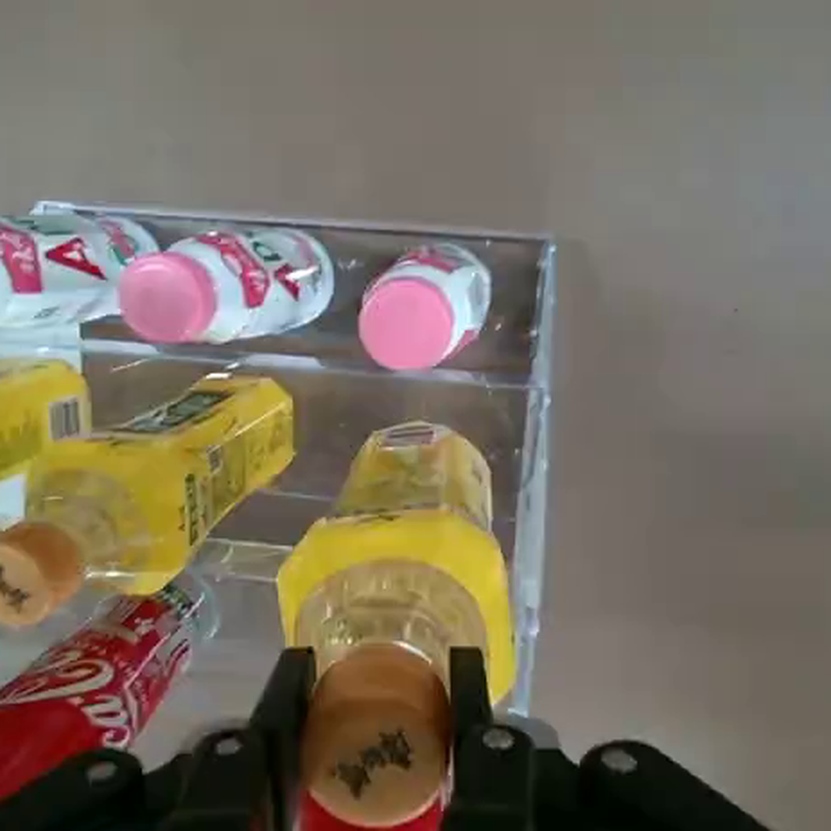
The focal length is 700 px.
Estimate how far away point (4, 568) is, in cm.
21.4
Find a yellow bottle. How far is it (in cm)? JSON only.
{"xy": [124, 501], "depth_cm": 25.1}
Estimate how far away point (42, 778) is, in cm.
10.2
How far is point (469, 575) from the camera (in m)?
0.181
